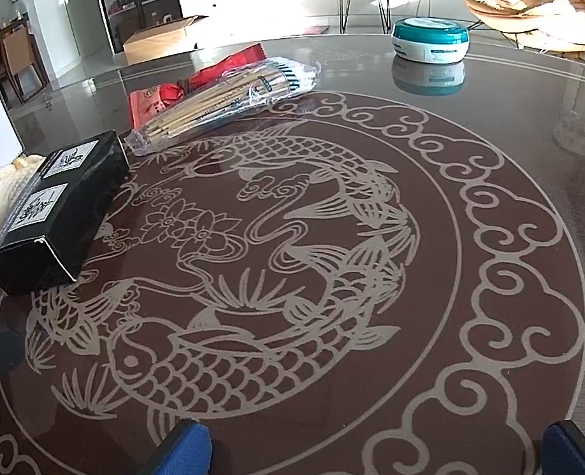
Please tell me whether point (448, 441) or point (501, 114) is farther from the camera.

point (501, 114)

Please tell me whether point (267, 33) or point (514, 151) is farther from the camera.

point (267, 33)

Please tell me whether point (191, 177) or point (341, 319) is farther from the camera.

point (191, 177)

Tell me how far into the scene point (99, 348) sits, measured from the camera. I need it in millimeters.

147mm

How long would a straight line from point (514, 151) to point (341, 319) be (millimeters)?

154mm

